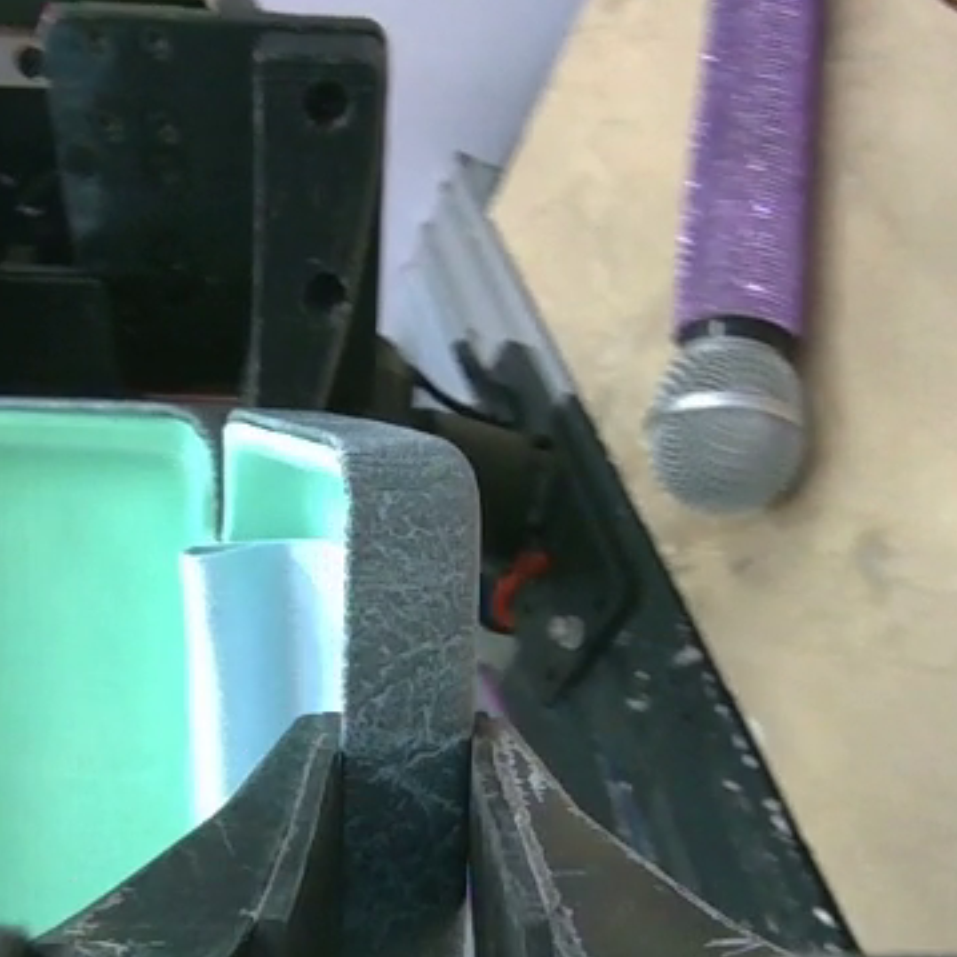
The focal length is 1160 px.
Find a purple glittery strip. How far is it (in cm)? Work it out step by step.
Pixel: (747, 222)
Endpoints: (695, 134), (815, 141)
Apparent size = √((815 - 695)² + (141 - 134)²) = 120 px
Actual size ≈ 4.0 cm
Distance = focal length · actual size / apparent size = 1160 · 4.0 / 120 = 38.7 cm
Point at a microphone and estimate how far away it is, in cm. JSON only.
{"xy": [723, 422], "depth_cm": 35.5}
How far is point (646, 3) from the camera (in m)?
0.538
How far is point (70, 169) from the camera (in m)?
0.215
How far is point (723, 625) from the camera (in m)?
0.402
